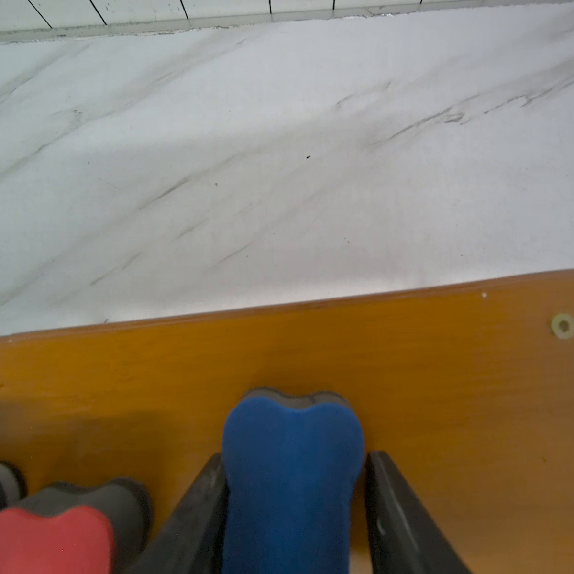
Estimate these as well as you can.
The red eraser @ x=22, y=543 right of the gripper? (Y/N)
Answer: N
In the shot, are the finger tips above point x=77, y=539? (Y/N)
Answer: Y
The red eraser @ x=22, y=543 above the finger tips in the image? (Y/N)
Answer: N
